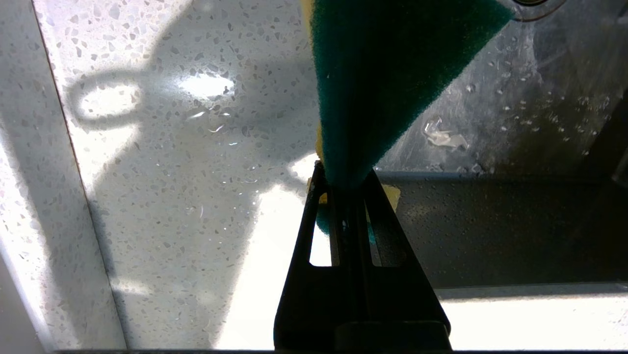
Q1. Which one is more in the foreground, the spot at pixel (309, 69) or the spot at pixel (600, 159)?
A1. the spot at pixel (309, 69)

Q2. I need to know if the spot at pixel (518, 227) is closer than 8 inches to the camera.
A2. no

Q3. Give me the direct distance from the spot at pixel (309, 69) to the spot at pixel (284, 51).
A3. 0.6 inches

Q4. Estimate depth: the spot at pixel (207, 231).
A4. 8.3 inches

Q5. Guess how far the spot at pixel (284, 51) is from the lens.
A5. 6.6 inches

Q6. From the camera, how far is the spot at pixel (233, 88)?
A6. 6.8 inches

